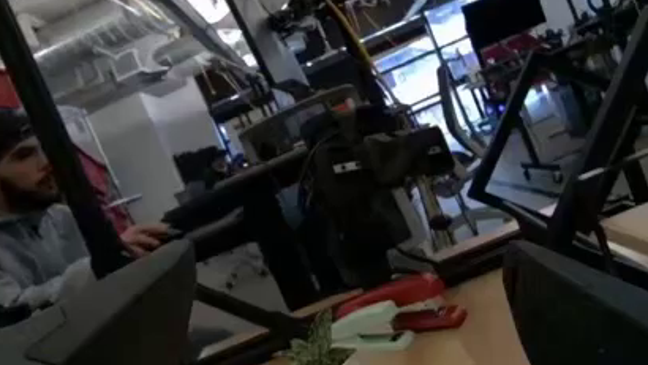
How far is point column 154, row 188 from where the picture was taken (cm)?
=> About 421.1 cm
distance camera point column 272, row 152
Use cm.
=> About 122.6 cm
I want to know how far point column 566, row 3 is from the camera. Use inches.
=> About 172.5 in
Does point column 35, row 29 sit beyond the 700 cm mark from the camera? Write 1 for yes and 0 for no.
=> 0
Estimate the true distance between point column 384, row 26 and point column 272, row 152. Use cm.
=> About 363.6 cm
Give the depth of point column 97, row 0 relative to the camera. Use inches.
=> About 137.8 in
